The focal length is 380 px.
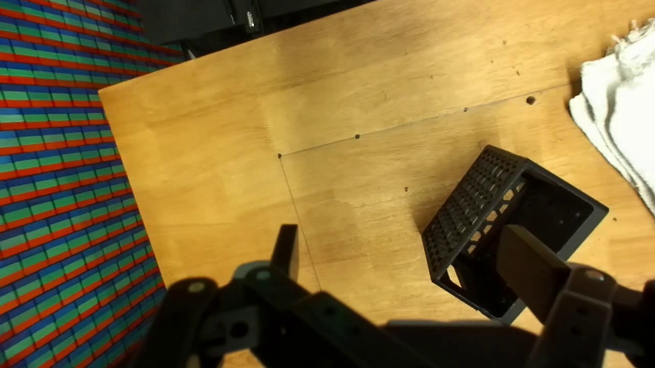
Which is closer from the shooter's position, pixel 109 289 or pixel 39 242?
pixel 39 242

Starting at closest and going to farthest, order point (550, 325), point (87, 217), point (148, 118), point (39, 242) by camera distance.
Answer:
1. point (550, 325)
2. point (148, 118)
3. point (39, 242)
4. point (87, 217)

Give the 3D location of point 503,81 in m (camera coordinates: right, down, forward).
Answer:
(0.195, -0.118, 0.419)

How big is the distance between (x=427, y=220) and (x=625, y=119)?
9.02 inches

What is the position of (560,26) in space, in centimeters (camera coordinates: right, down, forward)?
(24.6, -17.0, 39.9)

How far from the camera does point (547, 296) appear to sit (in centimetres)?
12.7

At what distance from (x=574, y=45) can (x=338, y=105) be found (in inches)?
10.29

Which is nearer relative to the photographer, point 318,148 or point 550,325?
point 550,325

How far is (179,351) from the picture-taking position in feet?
0.27

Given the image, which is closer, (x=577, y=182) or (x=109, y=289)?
(x=577, y=182)

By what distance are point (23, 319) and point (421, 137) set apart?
58.1 cm

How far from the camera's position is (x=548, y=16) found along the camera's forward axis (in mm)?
399

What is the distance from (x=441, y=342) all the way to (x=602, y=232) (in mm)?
450

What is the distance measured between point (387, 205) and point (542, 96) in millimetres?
212

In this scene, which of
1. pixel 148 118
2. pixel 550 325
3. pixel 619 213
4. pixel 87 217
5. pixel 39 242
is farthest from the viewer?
pixel 87 217

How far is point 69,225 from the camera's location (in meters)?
0.59

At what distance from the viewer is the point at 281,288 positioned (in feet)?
0.35

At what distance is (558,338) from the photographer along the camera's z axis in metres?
0.08

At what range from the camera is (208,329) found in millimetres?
96

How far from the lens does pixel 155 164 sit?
51.1cm

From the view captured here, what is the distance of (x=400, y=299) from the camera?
492 millimetres

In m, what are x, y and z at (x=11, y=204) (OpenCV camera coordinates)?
(-0.429, 0.025, 0.508)

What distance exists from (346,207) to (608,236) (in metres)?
0.30
